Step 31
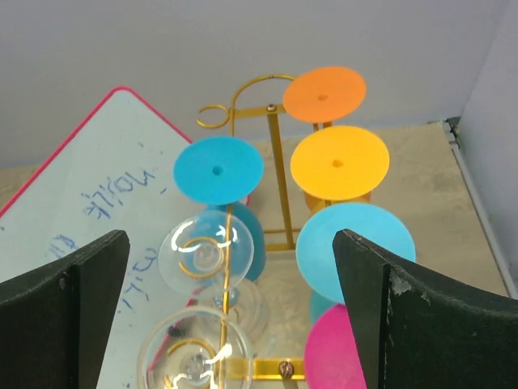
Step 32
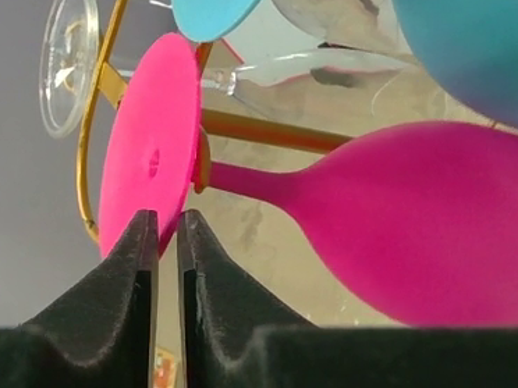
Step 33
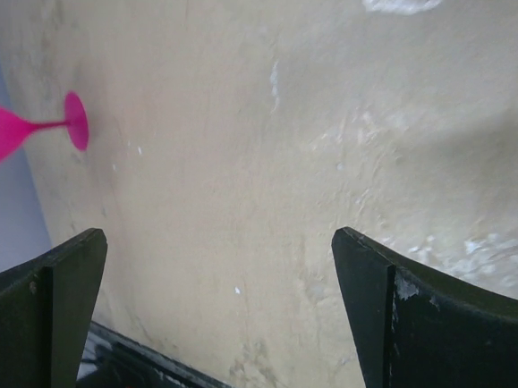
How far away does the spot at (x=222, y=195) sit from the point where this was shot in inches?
11.3 inches

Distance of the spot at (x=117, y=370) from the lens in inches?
21.6 inches

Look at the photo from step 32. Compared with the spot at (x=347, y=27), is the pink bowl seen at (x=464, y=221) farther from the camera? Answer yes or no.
no

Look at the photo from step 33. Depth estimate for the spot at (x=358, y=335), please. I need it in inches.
5.0 inches

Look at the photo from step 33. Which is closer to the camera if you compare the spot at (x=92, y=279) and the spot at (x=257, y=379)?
the spot at (x=92, y=279)

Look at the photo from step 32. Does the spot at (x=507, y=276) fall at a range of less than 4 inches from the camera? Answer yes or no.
no

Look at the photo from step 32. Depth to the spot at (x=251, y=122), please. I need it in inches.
9.6 inches

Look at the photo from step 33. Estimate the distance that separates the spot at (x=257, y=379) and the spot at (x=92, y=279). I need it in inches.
9.0 inches

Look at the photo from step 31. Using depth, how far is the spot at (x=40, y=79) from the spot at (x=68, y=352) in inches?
29.2 inches

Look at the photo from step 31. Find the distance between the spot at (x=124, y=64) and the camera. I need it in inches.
25.1 inches

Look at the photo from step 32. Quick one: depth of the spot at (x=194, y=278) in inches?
3.9 inches

